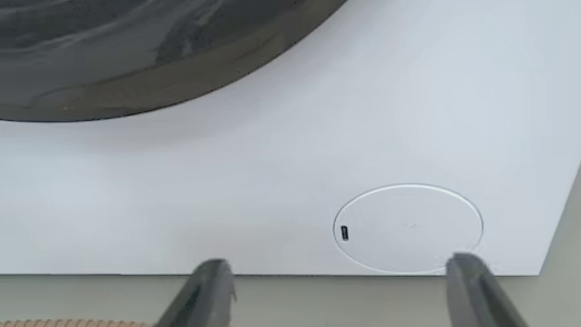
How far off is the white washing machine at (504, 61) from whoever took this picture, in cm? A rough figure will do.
I'd estimate 28 cm.

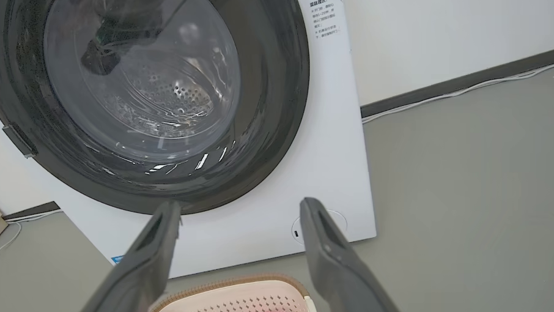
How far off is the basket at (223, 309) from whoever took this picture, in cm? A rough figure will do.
I'd estimate 52 cm.

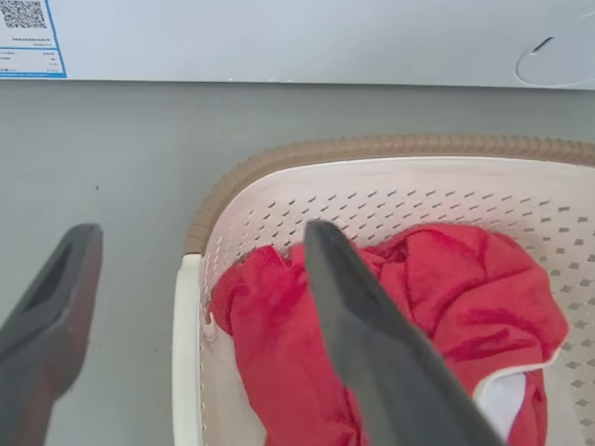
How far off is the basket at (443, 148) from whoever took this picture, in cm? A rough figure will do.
I'd estimate 31 cm.

